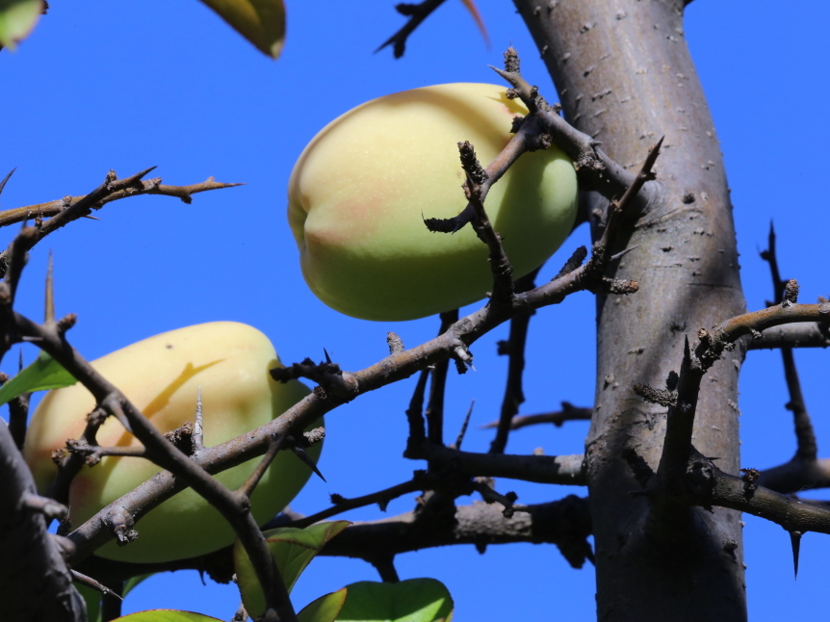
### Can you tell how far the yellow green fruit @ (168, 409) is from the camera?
39.0 cm

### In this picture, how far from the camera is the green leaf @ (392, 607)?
39.8 cm

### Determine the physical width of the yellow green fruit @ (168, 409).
7.4 cm

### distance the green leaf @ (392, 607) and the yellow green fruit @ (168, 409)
10.1 cm

